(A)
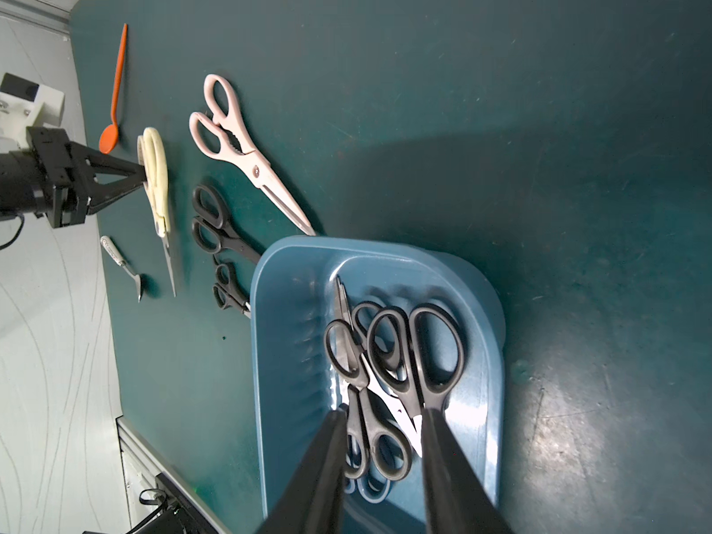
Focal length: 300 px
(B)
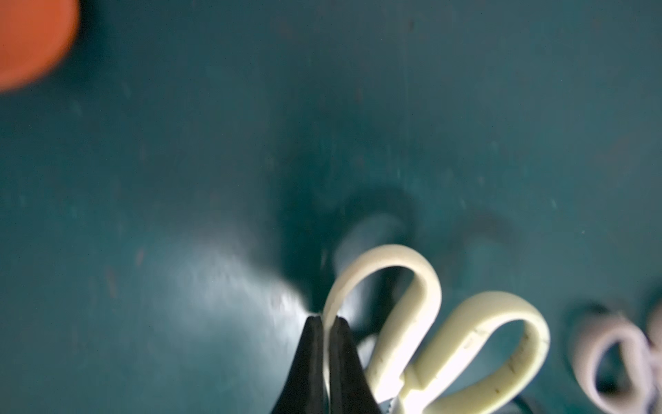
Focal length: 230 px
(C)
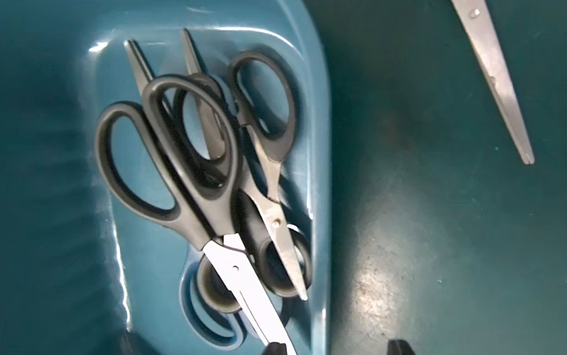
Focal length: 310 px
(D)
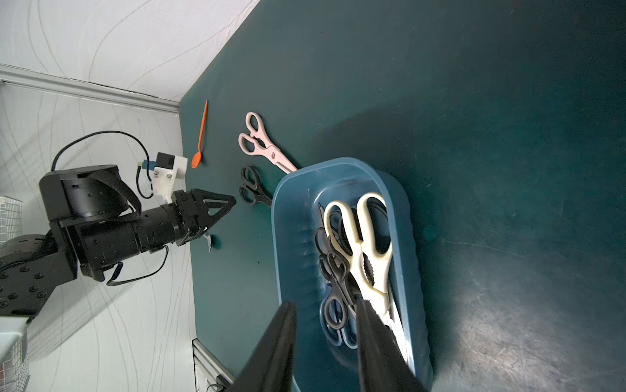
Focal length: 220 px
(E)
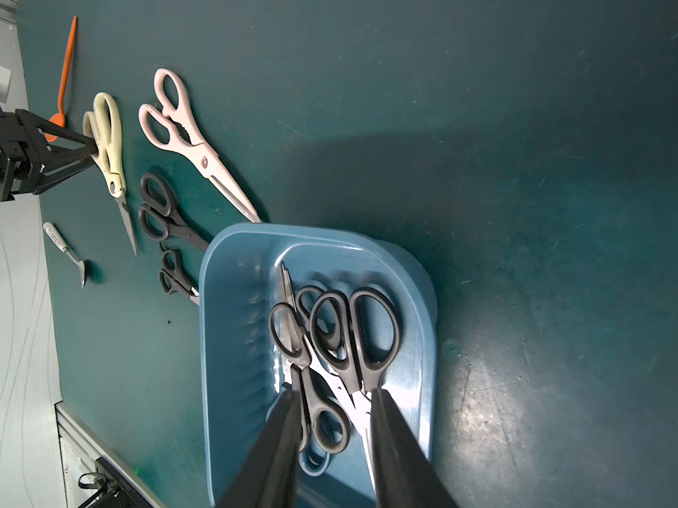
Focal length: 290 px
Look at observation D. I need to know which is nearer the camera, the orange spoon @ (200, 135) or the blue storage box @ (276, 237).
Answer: the blue storage box
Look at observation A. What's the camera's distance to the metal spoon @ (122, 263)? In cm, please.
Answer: 52.8cm
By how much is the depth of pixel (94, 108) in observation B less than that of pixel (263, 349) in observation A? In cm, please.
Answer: 15.3cm
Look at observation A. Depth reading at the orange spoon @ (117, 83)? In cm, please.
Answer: 45.4cm
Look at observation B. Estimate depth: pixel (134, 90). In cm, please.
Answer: 7.0cm
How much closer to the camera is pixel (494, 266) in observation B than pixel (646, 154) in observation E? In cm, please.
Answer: 4.2cm
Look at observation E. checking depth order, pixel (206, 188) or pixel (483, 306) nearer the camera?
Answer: pixel (483, 306)
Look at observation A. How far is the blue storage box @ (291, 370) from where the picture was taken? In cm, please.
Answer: 24.4cm
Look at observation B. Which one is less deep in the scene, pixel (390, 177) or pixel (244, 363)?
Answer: pixel (390, 177)
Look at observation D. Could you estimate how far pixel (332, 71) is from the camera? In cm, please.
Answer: 29.0cm
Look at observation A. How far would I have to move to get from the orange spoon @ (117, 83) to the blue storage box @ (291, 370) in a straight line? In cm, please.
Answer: 49.2cm
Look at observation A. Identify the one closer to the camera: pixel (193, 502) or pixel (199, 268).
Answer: pixel (199, 268)
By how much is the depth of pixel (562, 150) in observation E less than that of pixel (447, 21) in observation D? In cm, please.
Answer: 4.3cm
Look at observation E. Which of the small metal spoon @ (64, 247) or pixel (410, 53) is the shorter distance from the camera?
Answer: pixel (410, 53)
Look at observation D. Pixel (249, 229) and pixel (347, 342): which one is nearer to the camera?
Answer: pixel (347, 342)
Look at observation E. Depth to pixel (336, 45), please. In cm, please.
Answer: 20.8cm
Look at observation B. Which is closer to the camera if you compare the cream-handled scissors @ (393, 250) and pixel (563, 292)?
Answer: the cream-handled scissors @ (393, 250)
